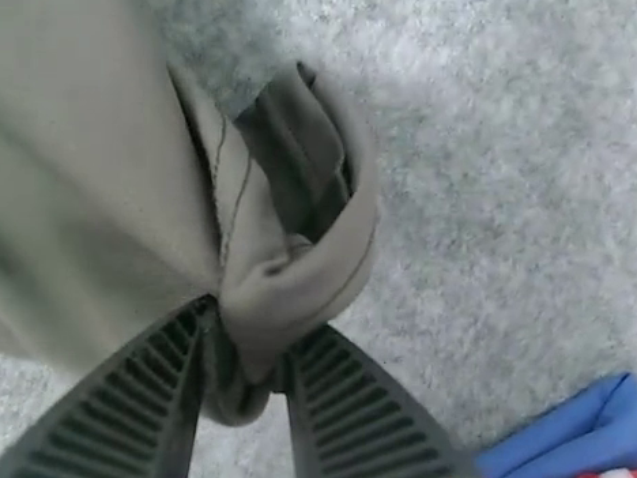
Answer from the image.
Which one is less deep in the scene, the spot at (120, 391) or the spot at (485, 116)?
the spot at (120, 391)
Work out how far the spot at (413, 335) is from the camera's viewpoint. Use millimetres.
around 237 mm
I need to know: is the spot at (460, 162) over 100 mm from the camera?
yes
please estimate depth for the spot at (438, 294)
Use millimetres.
around 237 mm
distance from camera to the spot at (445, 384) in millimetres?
around 244 mm
